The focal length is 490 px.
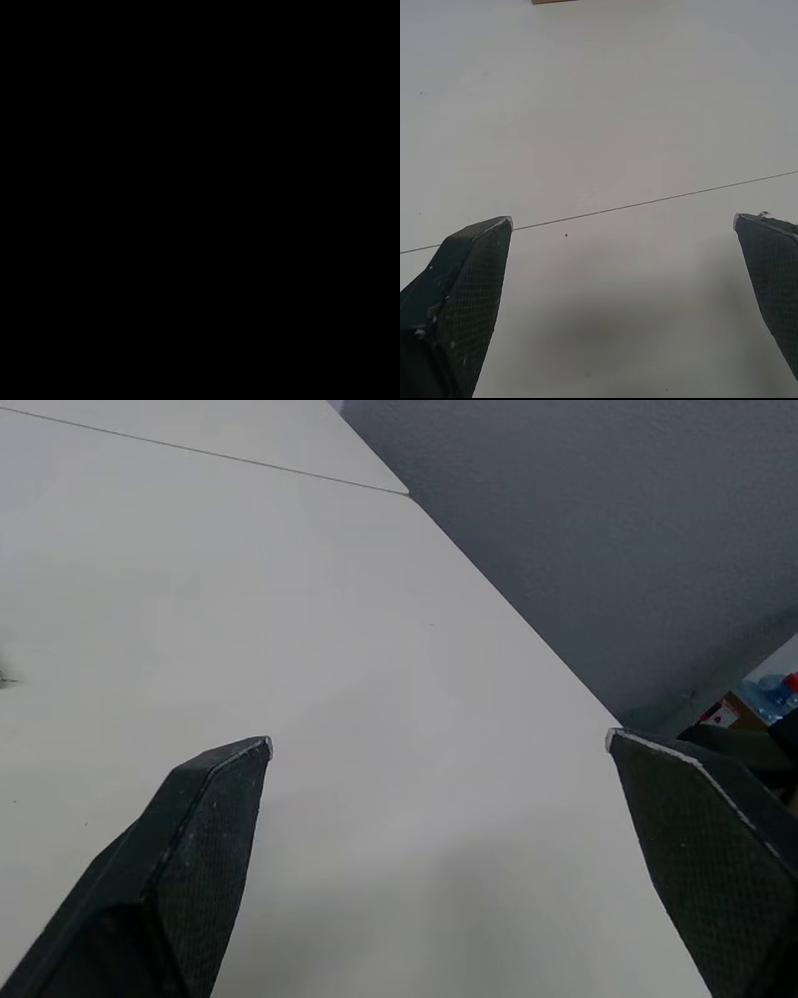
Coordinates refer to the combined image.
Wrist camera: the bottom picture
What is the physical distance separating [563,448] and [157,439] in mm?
384

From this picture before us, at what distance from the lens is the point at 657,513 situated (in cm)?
48.7

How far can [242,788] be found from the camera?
0.086m

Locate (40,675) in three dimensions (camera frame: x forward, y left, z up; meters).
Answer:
(0.143, 0.106, 0.007)

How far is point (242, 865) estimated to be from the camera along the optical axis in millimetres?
84

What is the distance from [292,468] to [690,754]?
1.158ft

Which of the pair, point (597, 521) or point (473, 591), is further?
point (597, 521)

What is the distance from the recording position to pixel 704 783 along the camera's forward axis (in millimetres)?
71

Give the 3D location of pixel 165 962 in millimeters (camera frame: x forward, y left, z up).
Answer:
(60, 29, -33)

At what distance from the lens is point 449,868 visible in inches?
5.58

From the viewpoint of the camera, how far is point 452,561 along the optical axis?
13.88 inches

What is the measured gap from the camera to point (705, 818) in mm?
71

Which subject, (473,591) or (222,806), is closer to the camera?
(222,806)

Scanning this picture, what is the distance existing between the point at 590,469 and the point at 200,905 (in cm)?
54.6

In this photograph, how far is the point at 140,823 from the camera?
6.6 cm

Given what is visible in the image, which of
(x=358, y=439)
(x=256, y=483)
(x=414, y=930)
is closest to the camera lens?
(x=414, y=930)

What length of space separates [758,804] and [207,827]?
0.250 feet

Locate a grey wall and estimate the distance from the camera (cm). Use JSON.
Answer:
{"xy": [598, 524], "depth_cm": 51.5}
